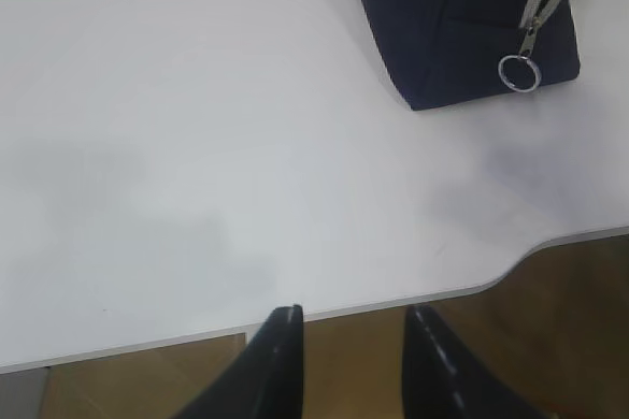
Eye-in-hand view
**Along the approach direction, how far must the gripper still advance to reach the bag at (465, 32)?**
Around 26.8 cm to go.

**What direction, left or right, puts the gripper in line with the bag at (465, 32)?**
The bag at (465, 32)? right.

